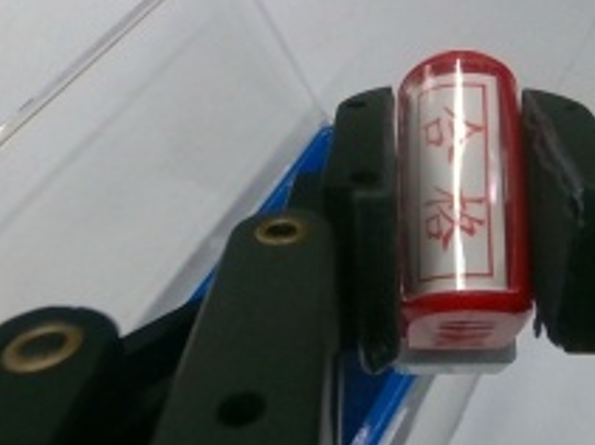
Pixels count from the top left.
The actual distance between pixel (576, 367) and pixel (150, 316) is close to 157 millimeters.
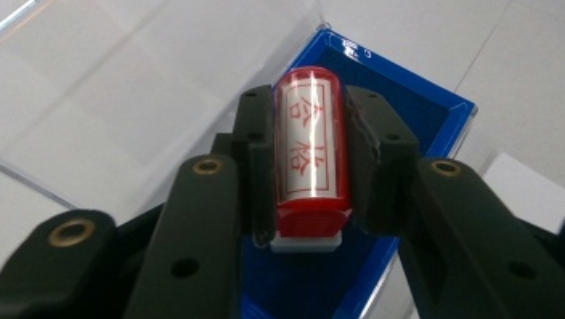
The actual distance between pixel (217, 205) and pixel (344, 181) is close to 45 millimeters.
